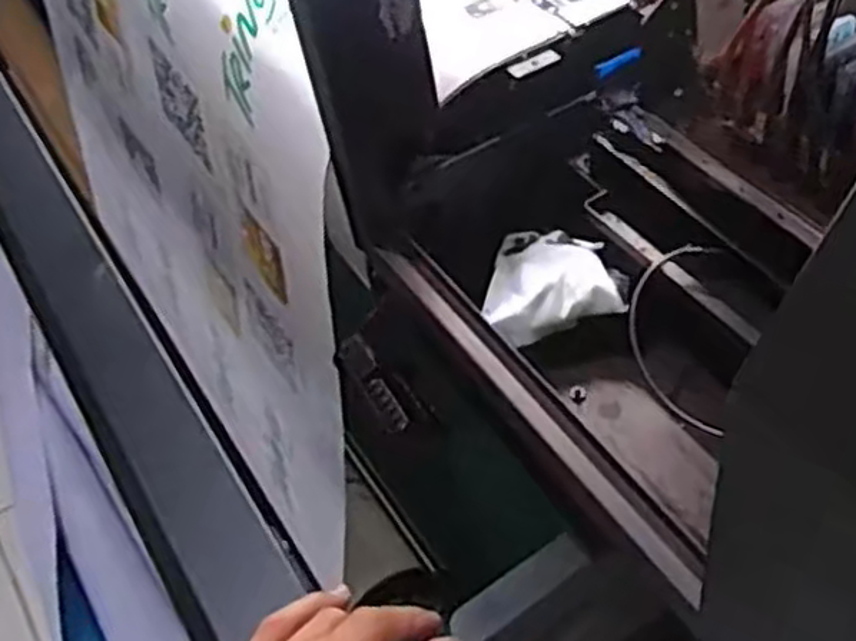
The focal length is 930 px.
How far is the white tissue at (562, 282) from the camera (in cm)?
53.1
